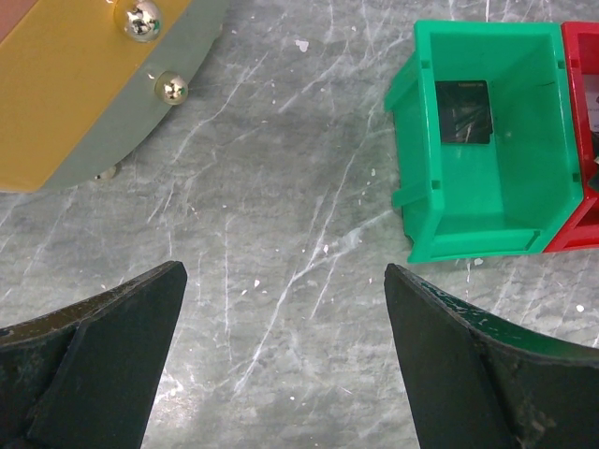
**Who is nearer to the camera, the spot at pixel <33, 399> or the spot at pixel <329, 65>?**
the spot at pixel <33, 399>

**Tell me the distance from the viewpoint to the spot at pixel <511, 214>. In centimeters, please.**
about 33.7 cm

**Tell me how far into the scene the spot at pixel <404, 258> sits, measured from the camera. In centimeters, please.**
about 33.3 cm

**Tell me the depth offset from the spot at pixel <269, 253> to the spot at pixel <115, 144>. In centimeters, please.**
about -6.2 cm

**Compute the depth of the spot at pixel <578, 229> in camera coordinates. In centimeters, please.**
about 30.7 cm

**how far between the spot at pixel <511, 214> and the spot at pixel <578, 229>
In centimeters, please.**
about 5.2 cm

